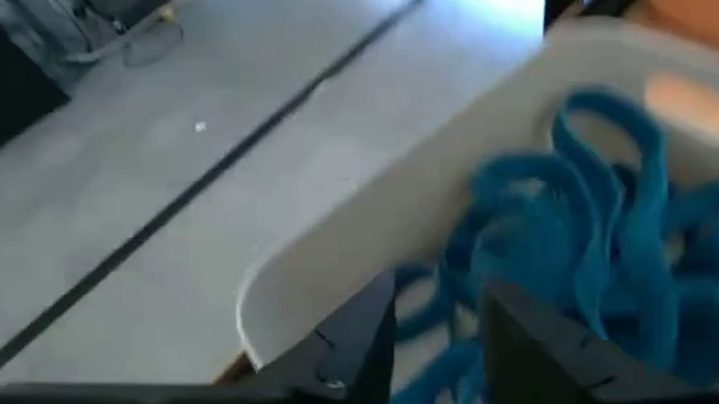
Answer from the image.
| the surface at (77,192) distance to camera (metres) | 1.8 |
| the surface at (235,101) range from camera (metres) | 1.9 |
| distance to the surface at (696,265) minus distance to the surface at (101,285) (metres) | -1.3 |
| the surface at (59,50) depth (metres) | 2.5 |
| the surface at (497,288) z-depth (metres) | 0.1 |
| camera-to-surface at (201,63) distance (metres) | 2.2 |
